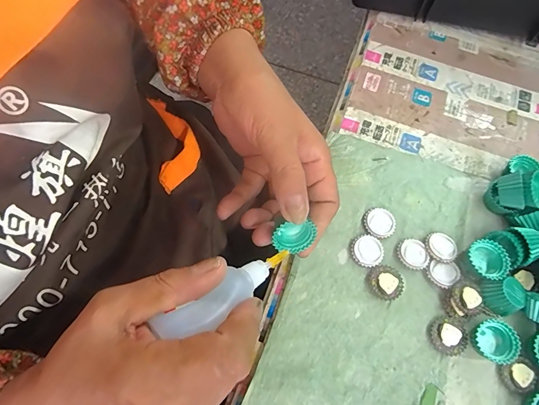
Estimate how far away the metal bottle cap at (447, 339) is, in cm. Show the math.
Endpoints: (428, 336), (468, 336)
Physical size ~ 3.2 cm
Size in pixels = 468 - 428 = 40 px
Focal length ~ 350 px
Depth = focal length * physical size / size in pixels = 350 * 3.2 / 40 = 28.0 cm
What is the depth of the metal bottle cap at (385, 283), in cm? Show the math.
Endpoints: (371, 268), (399, 296)
Physical size ~ 3.3 cm
Size in pixels = sqrt((399 - 371)**2 + (296 - 268)**2) = 40 px
Depth = focal length * physical size / size in pixels = 350 * 3.3 / 40 = 28.9 cm
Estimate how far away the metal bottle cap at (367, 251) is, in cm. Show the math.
Endpoints: (350, 251), (384, 251)
Physical size ~ 2.9 cm
Size in pixels = 384 - 350 = 34 px
Depth = focal length * physical size / size in pixels = 350 * 2.9 / 34 = 29.9 cm
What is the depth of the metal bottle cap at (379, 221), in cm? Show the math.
Endpoints: (362, 223), (396, 223)
Physical size ~ 3.0 cm
Size in pixels = 396 - 362 = 34 px
Depth = focal length * physical size / size in pixels = 350 * 3.0 / 34 = 30.9 cm
